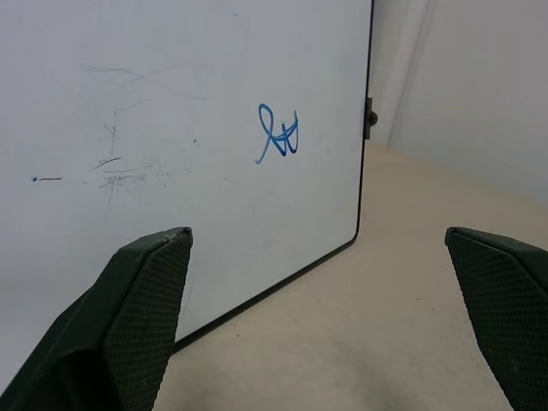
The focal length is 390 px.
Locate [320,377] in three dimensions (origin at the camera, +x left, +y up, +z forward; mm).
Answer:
(-21, -79, 177)

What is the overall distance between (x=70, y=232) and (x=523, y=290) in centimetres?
12.6

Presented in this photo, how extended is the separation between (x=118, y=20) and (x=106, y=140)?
0.130 ft

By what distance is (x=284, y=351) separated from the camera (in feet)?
0.617

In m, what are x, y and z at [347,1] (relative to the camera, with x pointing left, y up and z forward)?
(-0.045, 0.126, 0.236)

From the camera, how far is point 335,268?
27.4 cm

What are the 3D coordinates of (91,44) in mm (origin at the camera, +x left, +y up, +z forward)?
(57, 51, 121)

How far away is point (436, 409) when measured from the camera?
16.9cm

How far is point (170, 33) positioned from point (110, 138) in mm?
45

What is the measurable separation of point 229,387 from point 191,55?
13.7 cm

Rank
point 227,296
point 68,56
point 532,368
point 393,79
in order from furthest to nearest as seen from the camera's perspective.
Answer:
point 393,79, point 227,296, point 68,56, point 532,368

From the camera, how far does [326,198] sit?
26.2cm

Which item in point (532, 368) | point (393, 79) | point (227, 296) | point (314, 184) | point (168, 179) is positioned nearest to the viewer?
point (532, 368)

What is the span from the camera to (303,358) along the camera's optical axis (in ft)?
0.611

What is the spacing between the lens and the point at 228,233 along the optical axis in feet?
0.617

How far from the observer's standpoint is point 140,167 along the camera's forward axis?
143 mm

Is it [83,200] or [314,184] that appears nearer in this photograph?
[83,200]

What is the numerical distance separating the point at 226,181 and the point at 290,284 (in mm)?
94

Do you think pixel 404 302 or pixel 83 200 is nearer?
pixel 83 200

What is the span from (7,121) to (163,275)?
0.068m

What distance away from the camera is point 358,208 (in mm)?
307

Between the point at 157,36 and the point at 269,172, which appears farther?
the point at 269,172

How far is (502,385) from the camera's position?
0.258 feet
